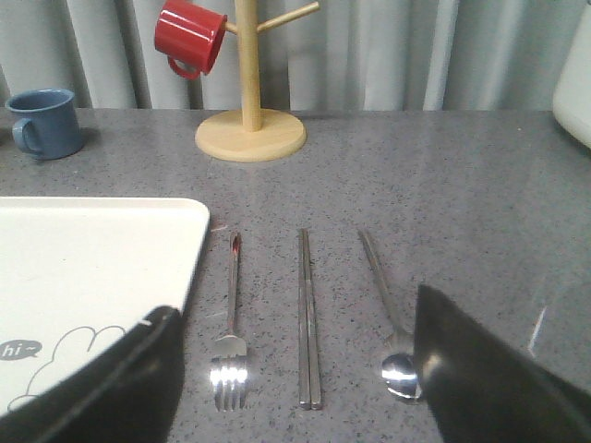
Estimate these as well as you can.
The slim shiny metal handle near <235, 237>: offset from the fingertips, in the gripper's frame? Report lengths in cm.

Move the gripper 6.0 centimeters to the left, 10.5 centimeters down and 29.7 centimeters forward.

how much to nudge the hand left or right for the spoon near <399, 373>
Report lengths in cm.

Close to 6.8 centimeters to the right.

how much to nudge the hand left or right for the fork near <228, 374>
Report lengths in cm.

Close to 4.8 centimeters to the left.

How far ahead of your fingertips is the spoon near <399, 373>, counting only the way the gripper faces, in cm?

About 15.5 centimeters, forward only.

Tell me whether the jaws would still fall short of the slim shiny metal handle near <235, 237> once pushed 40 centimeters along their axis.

no

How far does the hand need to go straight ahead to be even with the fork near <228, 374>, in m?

0.153 meters ahead.

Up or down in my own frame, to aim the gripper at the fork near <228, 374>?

For pointing at the fork near <228, 374>, the required vertical shift in the tool frame is down.

